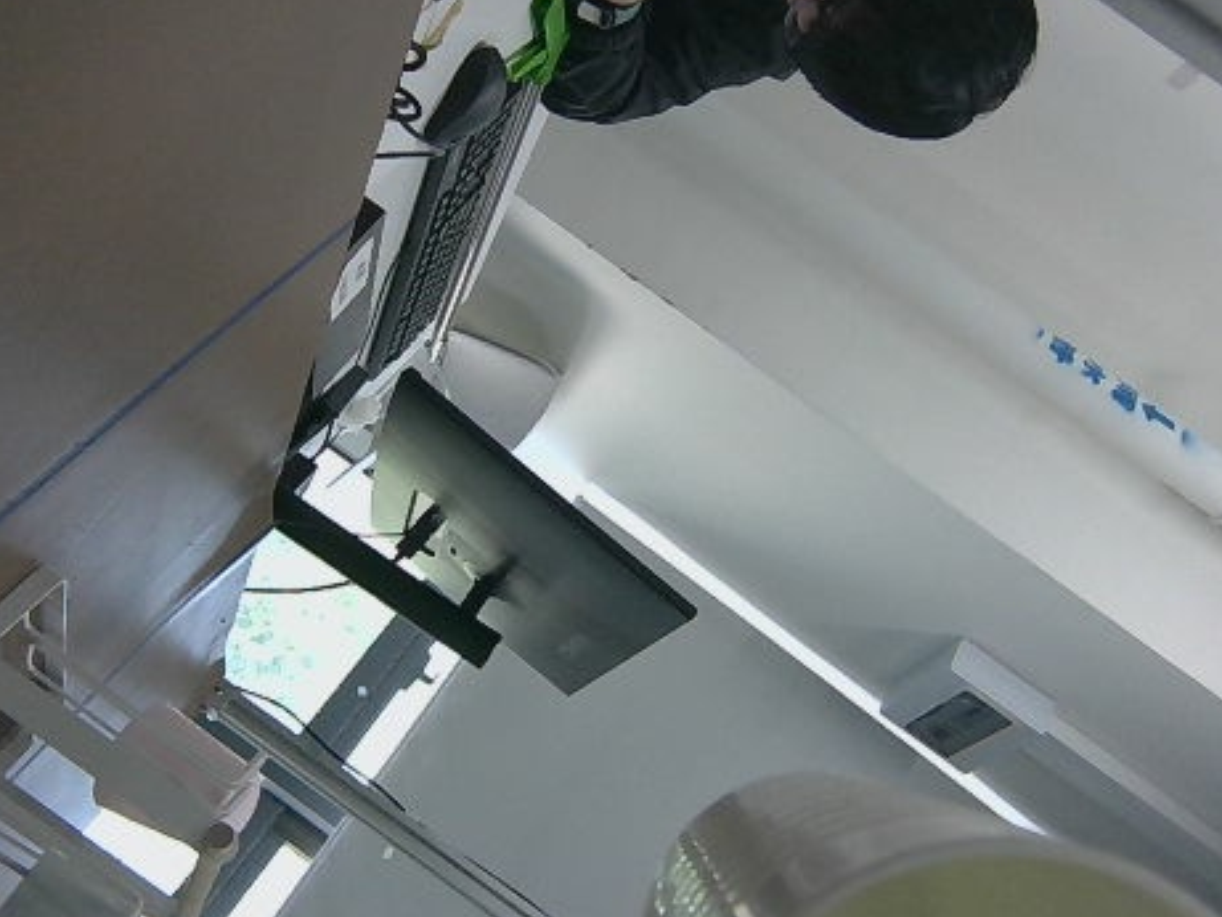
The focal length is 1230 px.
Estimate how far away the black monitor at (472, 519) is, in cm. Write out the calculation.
Actual size ≈ 31.4 cm
Opposite edges: (377, 439), (632, 654)
Size in pixels = √((632 − 377)² + (654 − 439)²) = 334 px
Depth = focal length × actual size / size in pixels = 1230 × 31.4 / 334 = 115.6 cm
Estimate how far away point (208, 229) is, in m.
0.580
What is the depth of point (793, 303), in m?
2.480
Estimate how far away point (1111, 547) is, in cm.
242.4
